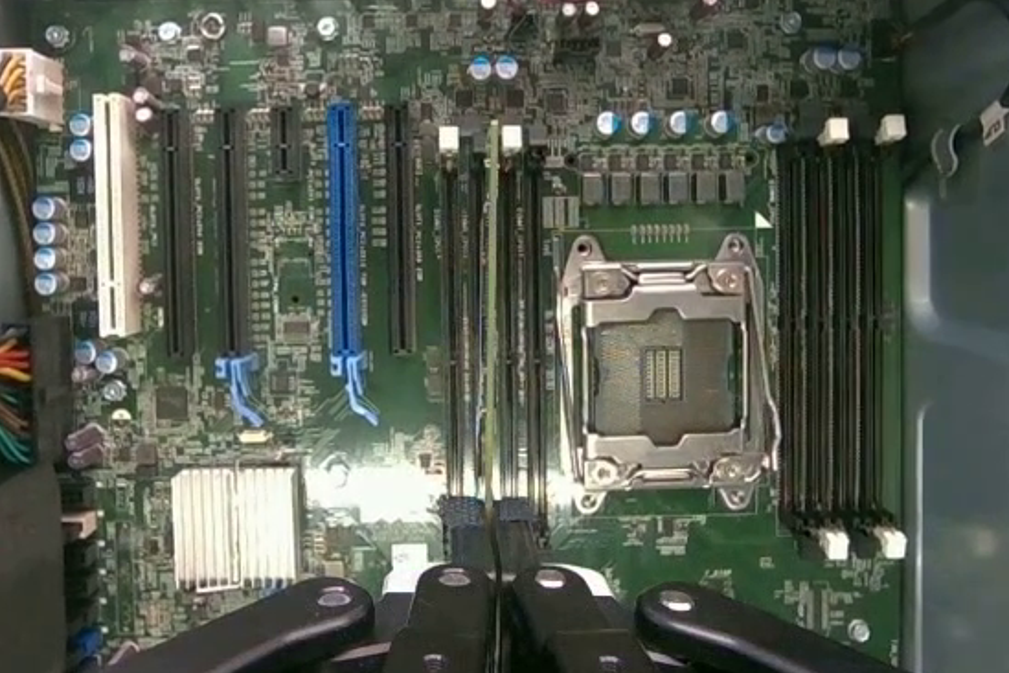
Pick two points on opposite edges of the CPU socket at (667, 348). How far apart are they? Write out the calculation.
Physical size ≈ 8.3 cm
Edge pixels: (666, 262), (669, 487)
Apparent size = √((669 − 666)² + (487 − 262)²) = 225 px
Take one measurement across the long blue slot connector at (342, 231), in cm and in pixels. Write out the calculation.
Physical size ≈ 10.9 cm
Edge pixels: (333, 104), (356, 412)
Apparent size = √((356 − 333)² + (412 − 104)²) = 309 px
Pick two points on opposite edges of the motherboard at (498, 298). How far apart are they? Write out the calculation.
Physical size ≈ 31.9 cm
Edge pixels: (45, 303), (900, 295)
Apparent size = √((900 − 45)² + (303 − 295)²) = 855 px
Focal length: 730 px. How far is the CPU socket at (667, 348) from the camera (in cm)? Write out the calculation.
Distance from the camera = focal length × physical size / apparent size = 730 × 8.3 / 225 = 26.9 cm
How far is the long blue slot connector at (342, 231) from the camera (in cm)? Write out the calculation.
Distance from the camera = focal length × physical size / apparent size = 730 × 10.9 / 309 = 25.8 cm
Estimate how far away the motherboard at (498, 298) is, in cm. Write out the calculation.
Distance from the camera = focal length × physical size / apparent size = 730 × 31.9 / 855 = 27.2 cm
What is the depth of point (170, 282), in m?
0.26
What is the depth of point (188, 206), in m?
0.27
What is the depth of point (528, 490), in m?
0.27
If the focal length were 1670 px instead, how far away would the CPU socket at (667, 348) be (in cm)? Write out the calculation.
Distance from the camera = focal length × physical size / apparent size = 1670 × 8.3 / 225 = 61.6 cm
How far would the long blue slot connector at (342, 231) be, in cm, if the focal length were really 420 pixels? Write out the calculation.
Distance from the camera = focal length × physical size / apparent size = 420 × 10.9 / 309 = 14.8 cm
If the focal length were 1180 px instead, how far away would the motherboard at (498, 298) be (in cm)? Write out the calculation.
Distance from the camera = focal length × physical size / apparent size = 1180 × 31.9 / 855 = 44.0 cm
